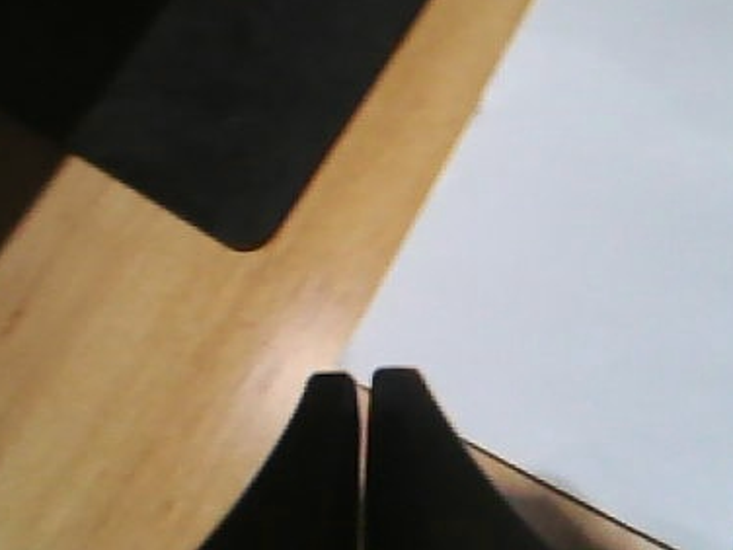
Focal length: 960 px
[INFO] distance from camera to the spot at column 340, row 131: 32 centimeters
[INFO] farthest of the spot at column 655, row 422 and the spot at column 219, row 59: the spot at column 219, row 59
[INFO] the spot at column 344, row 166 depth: 32 centimeters
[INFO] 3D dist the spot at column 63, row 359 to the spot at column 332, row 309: 9 centimeters
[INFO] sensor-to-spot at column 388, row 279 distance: 30 centimeters
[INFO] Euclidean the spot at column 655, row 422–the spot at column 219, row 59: 19 centimeters
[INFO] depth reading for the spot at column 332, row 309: 30 centimeters
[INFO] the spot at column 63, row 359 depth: 32 centimeters
